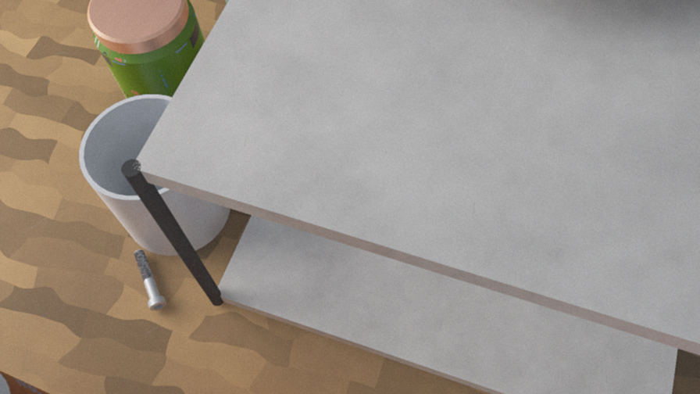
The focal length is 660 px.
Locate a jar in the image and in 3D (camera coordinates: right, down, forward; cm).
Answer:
(146,42), at (-14.2, -10.8, 46.1)

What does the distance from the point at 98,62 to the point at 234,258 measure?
24.3 cm

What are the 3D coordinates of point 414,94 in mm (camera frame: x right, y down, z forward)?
(32, -51, 328)

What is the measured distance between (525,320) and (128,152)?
1.029ft

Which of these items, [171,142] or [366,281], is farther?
[366,281]

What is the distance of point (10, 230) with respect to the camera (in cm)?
51.6

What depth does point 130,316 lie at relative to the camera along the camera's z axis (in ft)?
1.57

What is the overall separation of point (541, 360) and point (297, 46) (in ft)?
0.86

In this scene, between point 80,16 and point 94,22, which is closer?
point 94,22

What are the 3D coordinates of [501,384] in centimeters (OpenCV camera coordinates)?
(10.0, 12.4, 43.5)

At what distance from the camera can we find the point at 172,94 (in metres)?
0.51

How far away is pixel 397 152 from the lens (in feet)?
1.02

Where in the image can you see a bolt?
(149, 282)

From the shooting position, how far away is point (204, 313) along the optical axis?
1.569ft

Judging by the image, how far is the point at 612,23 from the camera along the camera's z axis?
34.4 centimetres

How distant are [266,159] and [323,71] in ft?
0.19

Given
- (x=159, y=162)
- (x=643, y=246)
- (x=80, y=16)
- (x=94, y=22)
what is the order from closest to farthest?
(x=643, y=246) < (x=159, y=162) < (x=94, y=22) < (x=80, y=16)

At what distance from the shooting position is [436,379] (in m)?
0.45

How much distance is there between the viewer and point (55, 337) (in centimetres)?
47.4
